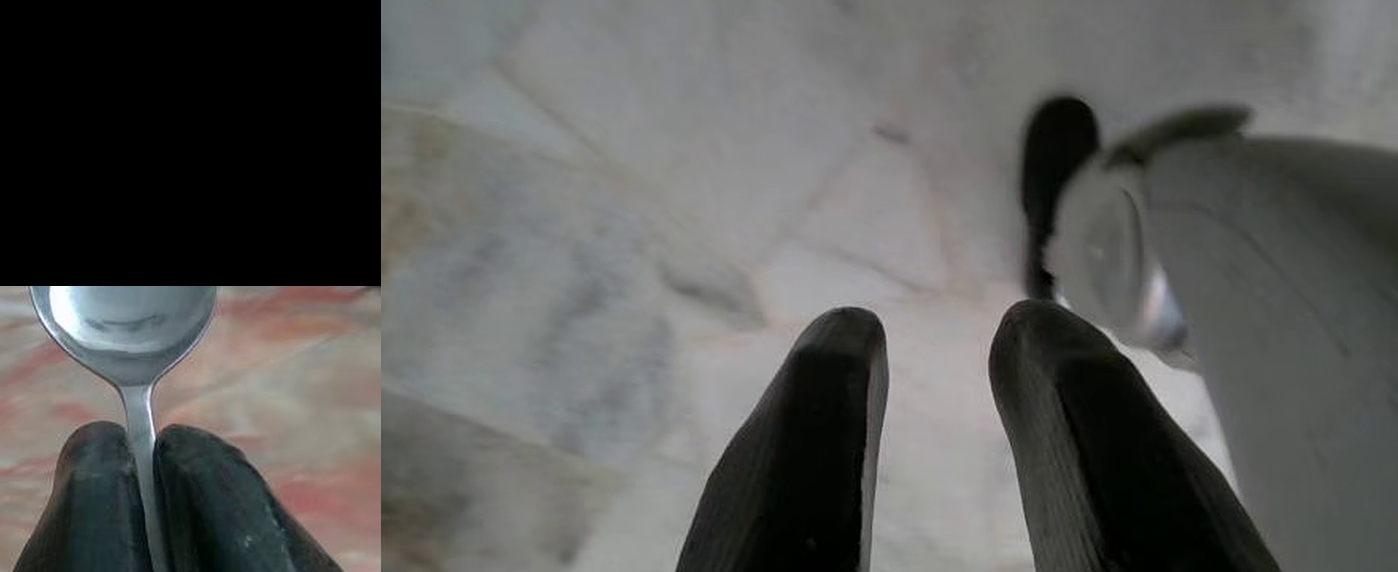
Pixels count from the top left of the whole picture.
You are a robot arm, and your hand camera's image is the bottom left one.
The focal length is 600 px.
- Depth of point (340, 326) from the viewer?
- Point (340, 326) sits about 43.2 cm away.
- Depth of point (290, 411) from the viewer?
- Point (290, 411) sits about 33.1 cm away.
- Depth of point (18, 444) from the viewer?
- Point (18, 444) sits about 28.8 cm away.
- Depth of point (159, 498) from the viewer?
- Point (159, 498) sits about 9.1 cm away.
- Depth of point (174, 452) from the viewer?
- Point (174, 452) sits about 8.8 cm away.
- Depth of point (116, 437) from the viewer?
- Point (116, 437) sits about 9.2 cm away.
